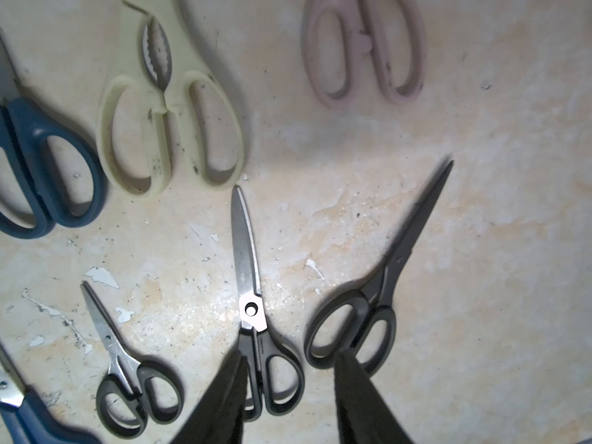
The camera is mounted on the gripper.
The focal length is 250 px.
the move, not forward, that aims the claw at the cream scissors near 162,109? [inches]
=> 2.8 left, 3.0 up
Along the tool's pointing axis, how far past the tip is the cream scissors near 162,109? [inches] Leave out the unit.
=> 3.8
